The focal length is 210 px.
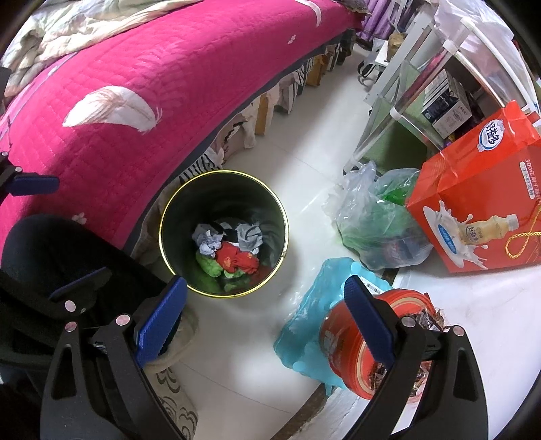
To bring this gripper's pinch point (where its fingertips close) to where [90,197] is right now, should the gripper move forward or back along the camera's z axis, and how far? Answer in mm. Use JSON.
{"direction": "forward", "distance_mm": 73}

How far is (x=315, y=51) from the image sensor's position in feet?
1.87

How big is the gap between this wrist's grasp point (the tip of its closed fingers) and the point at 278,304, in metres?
0.51

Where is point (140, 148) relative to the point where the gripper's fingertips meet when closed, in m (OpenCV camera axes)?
(-0.183, -0.143, 0.118)

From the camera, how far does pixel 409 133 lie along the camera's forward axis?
2.250 feet

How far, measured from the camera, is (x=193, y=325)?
48.2 cm

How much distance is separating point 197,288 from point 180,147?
259 mm

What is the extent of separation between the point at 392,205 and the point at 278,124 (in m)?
0.54

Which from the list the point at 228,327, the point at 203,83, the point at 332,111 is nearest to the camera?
the point at 203,83

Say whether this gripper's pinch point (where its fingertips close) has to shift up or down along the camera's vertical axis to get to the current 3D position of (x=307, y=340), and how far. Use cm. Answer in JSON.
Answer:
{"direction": "down", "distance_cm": 24.1}

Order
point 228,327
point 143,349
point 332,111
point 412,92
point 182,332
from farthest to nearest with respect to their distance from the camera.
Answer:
point 332,111 → point 228,327 → point 182,332 → point 412,92 → point 143,349

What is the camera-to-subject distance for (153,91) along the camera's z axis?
0.20 meters

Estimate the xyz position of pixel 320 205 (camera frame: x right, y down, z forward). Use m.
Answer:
(0.180, -0.058, 0.682)

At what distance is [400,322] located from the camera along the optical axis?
6.4cm

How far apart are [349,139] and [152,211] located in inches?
30.41

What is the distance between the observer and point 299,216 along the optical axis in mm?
664

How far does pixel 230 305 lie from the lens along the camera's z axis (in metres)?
0.57

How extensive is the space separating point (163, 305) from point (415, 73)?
934 millimetres

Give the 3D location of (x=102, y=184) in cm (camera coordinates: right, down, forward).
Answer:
(-22.2, -5.1, 21.5)

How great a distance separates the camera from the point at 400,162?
2.051ft

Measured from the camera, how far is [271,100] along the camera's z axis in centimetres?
55.9

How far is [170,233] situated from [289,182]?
0.42 m

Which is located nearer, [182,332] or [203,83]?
[203,83]

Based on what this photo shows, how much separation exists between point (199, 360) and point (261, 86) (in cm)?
80.1

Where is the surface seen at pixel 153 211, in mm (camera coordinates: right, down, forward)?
(-242, -24, 399)

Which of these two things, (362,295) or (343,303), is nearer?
(362,295)

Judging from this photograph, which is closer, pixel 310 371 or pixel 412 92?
pixel 412 92
